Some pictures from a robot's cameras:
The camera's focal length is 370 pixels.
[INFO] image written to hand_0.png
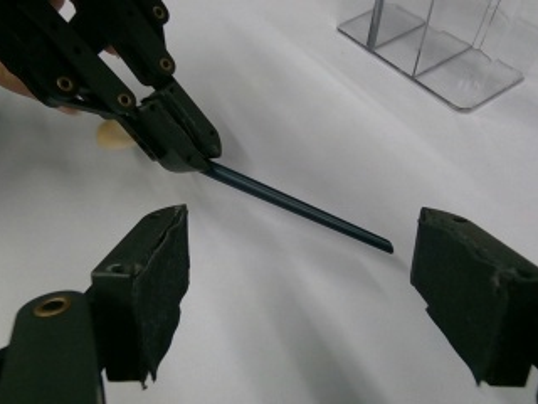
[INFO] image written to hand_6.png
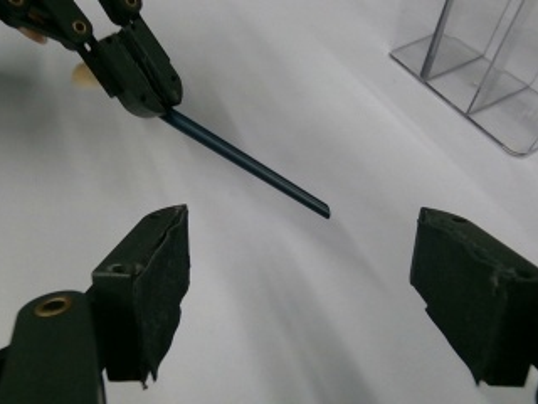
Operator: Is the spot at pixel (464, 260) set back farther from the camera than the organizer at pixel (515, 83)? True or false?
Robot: False.
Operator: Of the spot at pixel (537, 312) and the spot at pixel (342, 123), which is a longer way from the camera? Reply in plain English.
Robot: Of the spot at pixel (537, 312) and the spot at pixel (342, 123), the one sitting further away is the spot at pixel (342, 123).
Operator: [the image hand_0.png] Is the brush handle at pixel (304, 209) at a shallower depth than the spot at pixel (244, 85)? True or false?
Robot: True.
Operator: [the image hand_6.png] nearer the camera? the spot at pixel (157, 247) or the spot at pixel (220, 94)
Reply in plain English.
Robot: Measured from the camera, the closer of the spot at pixel (157, 247) and the spot at pixel (220, 94) is the spot at pixel (157, 247).
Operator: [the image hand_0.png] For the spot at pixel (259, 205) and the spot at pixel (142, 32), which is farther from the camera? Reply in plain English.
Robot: Depth comparison of the spot at pixel (259, 205) and the spot at pixel (142, 32): the farther is the spot at pixel (259, 205).
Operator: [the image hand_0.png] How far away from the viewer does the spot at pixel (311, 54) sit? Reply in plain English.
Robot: The spot at pixel (311, 54) lies at roughly 10.8 inches from the camera.
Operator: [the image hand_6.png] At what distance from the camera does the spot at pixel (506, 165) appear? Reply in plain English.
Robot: Seen from the camera, the spot at pixel (506, 165) lies at a depth of 8.6 inches.
